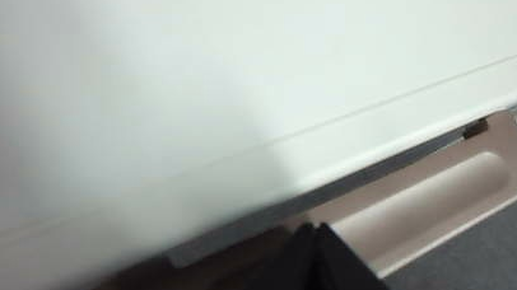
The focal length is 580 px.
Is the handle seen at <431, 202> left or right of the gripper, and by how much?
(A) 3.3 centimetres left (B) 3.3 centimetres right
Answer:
(B)
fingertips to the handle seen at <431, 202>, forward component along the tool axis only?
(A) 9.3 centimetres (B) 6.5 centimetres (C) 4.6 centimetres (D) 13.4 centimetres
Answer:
(C)
